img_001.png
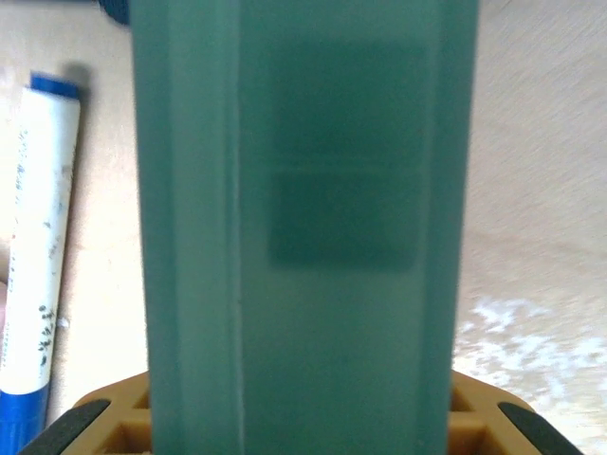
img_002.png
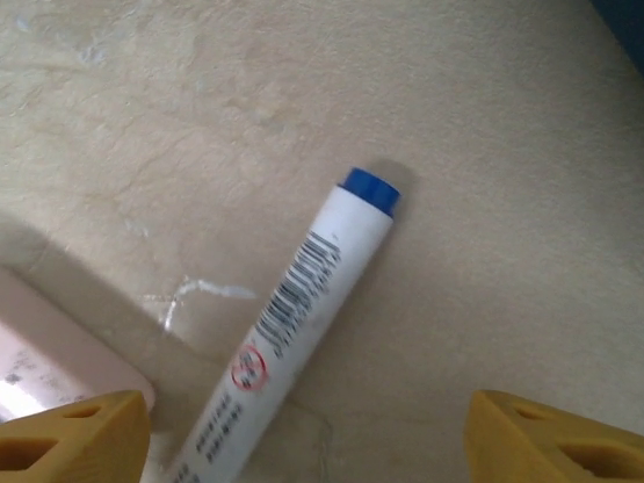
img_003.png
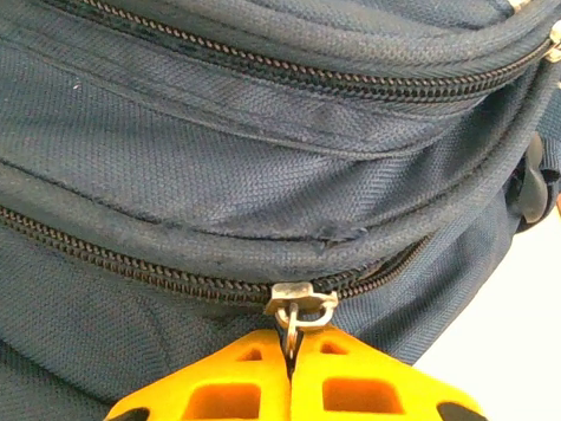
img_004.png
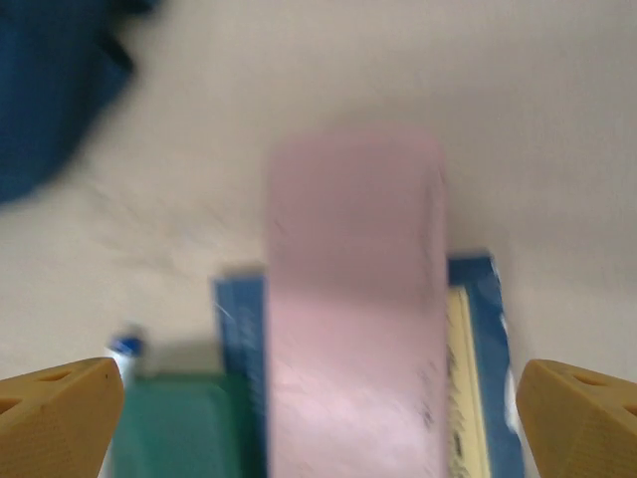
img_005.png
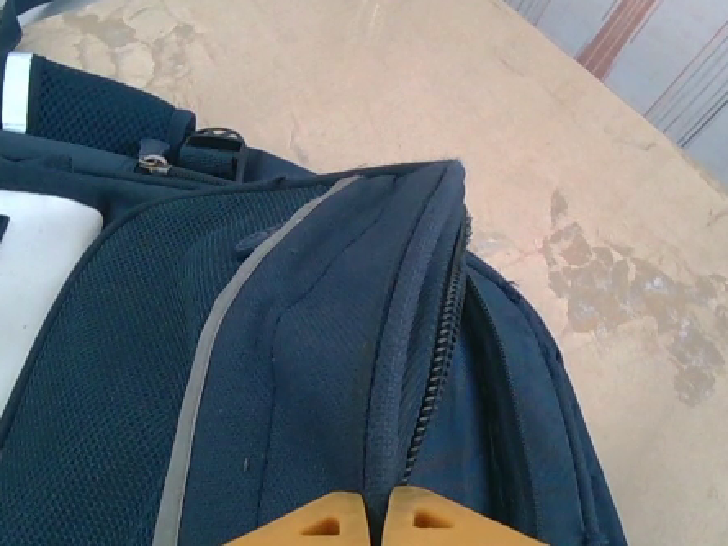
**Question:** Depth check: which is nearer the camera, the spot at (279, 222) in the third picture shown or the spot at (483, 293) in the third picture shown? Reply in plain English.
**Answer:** The spot at (279, 222) in the third picture shown is nearer.

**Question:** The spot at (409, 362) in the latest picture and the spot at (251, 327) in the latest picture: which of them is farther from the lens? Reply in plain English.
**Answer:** The spot at (251, 327) in the latest picture, it's more distant.

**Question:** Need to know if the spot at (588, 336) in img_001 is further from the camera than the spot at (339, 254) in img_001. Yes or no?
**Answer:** Yes

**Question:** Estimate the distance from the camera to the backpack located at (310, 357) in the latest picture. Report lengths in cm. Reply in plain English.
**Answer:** I'd say 13.1cm.

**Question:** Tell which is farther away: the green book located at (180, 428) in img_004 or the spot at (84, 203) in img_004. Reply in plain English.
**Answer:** Looks like the spot at (84, 203) in img_004.

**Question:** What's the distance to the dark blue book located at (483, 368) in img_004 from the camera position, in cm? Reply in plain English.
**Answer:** The camera is 15.9cm from the dark blue book located at (483, 368) in img_004.

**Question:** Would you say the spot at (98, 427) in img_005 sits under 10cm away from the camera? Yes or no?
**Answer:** No

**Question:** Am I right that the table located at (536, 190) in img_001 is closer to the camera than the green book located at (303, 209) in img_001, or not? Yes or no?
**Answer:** No

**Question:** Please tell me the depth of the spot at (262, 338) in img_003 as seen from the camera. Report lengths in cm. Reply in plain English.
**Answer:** 8.6cm or so.

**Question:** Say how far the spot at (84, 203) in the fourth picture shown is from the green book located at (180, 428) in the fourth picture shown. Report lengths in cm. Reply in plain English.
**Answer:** Straight line: 13.2cm.

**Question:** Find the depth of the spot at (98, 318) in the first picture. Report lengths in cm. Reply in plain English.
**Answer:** Somewhere near 12.1cm.

